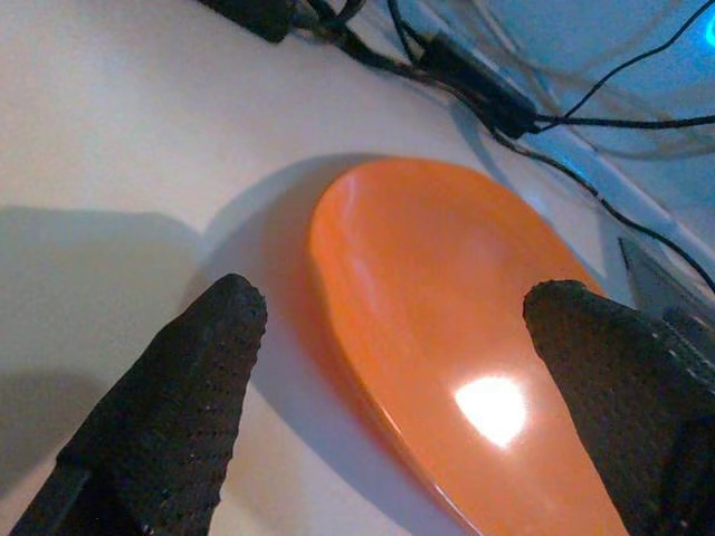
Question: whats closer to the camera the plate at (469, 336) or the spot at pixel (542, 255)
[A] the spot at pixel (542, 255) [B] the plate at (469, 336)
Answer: [B] the plate at (469, 336)

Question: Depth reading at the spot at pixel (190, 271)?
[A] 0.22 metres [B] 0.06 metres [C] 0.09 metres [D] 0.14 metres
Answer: [D] 0.14 metres

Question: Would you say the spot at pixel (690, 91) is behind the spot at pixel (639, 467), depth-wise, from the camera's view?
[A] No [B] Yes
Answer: [B] Yes

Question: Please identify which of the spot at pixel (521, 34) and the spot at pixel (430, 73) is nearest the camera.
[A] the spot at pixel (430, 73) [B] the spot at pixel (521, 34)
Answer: [A] the spot at pixel (430, 73)

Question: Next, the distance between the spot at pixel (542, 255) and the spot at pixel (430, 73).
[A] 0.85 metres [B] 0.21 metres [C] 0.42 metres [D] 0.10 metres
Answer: [B] 0.21 metres

